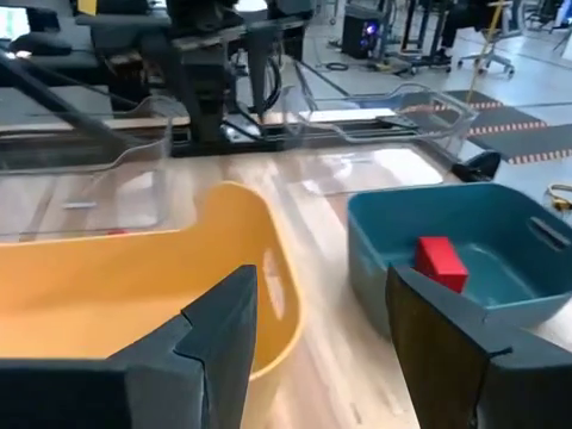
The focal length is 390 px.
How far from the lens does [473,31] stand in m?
4.62

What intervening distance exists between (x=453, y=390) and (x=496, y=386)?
0.044 ft

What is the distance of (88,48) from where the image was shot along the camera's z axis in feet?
2.83

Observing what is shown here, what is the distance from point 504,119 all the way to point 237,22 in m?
3.64

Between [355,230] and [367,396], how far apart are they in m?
0.14

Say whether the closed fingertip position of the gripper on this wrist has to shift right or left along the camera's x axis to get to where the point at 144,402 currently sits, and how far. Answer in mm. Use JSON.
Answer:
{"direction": "left", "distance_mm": 25}

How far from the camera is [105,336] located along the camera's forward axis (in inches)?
12.55

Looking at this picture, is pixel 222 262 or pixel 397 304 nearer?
pixel 397 304

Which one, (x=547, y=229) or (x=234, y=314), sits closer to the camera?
(x=234, y=314)

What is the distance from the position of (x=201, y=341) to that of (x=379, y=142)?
2.179ft

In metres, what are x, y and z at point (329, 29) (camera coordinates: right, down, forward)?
(0.592, -2.524, 5.300)

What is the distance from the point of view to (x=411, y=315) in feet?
0.28

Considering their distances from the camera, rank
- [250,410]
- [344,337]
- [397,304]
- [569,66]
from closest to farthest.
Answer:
1. [397,304]
2. [250,410]
3. [344,337]
4. [569,66]

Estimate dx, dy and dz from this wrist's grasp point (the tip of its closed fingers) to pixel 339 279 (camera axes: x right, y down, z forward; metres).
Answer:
(0.045, 0.048, 0.292)

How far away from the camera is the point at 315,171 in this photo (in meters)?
0.59

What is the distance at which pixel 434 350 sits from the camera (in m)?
0.08

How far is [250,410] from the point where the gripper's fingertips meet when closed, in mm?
118

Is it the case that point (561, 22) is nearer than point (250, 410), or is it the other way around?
point (250, 410)

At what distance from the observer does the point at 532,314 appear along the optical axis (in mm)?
333

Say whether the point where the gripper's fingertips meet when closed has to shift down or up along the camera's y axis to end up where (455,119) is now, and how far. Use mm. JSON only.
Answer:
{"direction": "up", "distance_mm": 158}

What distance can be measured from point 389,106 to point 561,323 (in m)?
0.55

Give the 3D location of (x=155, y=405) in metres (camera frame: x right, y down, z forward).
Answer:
(-0.015, 0.022, 0.044)

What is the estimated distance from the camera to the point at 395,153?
0.67 meters

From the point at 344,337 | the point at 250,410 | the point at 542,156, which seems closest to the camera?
the point at 250,410

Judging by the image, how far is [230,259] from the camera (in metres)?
0.34

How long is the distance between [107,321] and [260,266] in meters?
0.14

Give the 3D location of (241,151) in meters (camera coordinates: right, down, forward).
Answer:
(-0.073, -0.102, 0.636)
